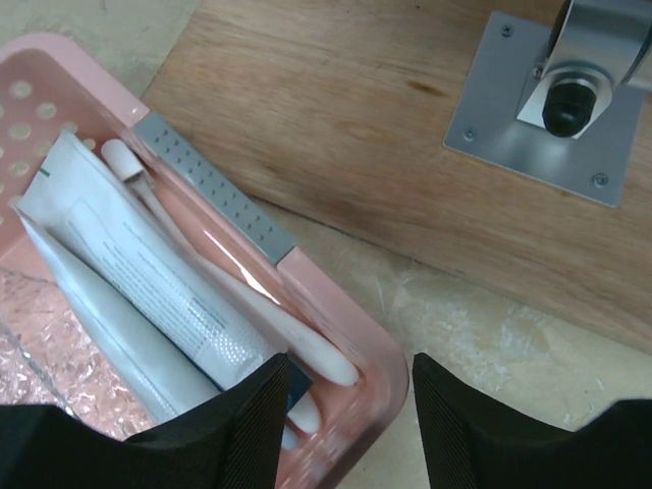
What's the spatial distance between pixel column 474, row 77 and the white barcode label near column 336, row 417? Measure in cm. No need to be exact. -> No white barcode label in this image.
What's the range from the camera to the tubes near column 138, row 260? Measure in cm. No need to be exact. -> 20 cm.
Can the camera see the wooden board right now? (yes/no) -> Yes.
